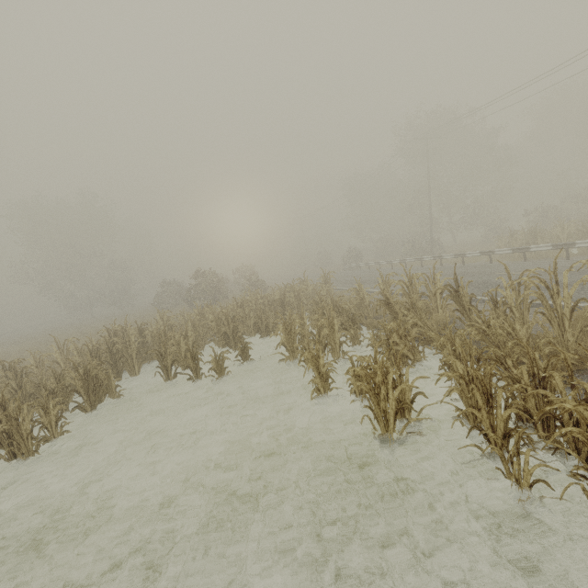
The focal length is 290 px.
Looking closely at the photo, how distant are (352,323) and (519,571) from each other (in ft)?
23.5

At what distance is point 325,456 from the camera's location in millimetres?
5285

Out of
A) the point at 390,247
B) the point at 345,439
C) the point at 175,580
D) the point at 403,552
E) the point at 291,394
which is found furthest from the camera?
the point at 390,247

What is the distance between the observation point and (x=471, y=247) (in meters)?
31.3

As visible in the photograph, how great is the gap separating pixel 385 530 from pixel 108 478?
17.6 ft

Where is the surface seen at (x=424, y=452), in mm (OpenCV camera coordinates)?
(2171, 2628, 4875)

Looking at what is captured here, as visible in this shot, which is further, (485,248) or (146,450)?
(485,248)

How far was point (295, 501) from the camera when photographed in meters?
4.44

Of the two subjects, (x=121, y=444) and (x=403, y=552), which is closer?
(x=403, y=552)

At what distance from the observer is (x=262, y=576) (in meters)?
3.46

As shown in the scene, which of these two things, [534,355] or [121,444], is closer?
[534,355]

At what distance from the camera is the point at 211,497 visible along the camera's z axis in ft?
15.9

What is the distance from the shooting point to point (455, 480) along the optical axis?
13.8ft

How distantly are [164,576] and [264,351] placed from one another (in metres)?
8.30

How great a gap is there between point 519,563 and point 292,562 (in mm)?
2449

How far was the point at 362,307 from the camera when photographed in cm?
1120

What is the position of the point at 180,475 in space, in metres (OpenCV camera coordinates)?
(-2.16, 3.45, 5.59)

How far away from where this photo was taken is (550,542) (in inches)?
125

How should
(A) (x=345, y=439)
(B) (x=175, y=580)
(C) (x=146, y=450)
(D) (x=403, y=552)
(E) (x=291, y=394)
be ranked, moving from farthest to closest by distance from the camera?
1. (E) (x=291, y=394)
2. (C) (x=146, y=450)
3. (A) (x=345, y=439)
4. (B) (x=175, y=580)
5. (D) (x=403, y=552)

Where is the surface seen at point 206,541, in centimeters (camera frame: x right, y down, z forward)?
(-121, 342, 407)

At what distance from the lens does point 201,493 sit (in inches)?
197
